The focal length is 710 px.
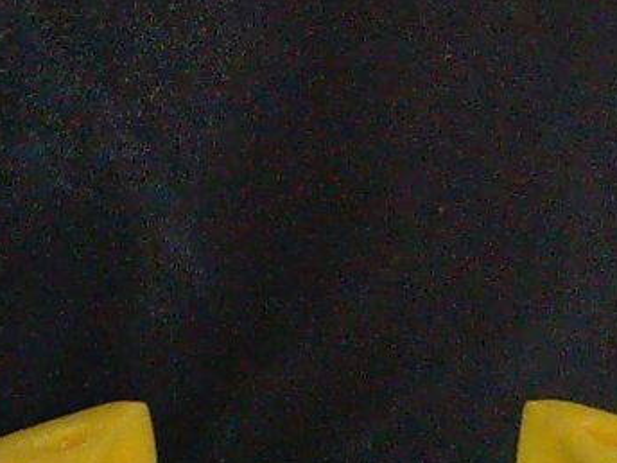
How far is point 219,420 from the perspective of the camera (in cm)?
10.4

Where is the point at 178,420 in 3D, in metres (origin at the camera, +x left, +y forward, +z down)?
(0.018, 0.102, 0.026)

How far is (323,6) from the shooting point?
0.091 meters

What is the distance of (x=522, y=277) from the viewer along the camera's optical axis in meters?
0.124

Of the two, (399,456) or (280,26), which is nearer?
(280,26)

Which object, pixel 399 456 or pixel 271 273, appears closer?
pixel 271 273

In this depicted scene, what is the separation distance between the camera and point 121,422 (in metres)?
0.086

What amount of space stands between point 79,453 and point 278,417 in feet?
0.117

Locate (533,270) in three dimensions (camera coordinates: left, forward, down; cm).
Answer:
(-4.0, 12.4, 0.7)

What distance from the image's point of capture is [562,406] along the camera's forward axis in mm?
87

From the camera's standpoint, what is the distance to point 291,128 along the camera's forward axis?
9.4 cm

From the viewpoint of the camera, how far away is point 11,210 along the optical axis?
90mm

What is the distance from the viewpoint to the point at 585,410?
0.086 metres

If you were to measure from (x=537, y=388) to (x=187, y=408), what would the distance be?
0.069 meters

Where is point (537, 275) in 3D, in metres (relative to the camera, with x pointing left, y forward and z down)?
(-0.041, 0.125, 0.008)

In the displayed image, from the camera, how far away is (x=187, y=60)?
0.086 meters

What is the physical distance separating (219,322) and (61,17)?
0.146 feet

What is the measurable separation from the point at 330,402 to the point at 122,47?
6.1 centimetres

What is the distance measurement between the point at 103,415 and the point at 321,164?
0.138ft

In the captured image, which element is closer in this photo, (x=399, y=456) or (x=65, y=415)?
(x=65, y=415)
